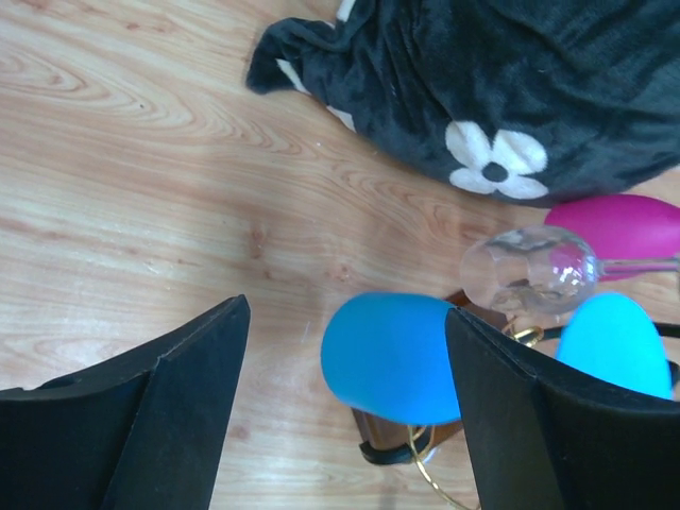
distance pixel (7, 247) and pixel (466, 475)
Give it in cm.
approx 48.6 centimeters
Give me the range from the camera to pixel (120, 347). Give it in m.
I'd say 0.328 meters.
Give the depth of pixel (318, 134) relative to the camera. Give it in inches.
16.3 inches.
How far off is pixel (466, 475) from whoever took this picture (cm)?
The depth is 46.1 centimeters.
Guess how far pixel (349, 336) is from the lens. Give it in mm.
255 millimeters from the camera.
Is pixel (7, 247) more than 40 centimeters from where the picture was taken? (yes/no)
No
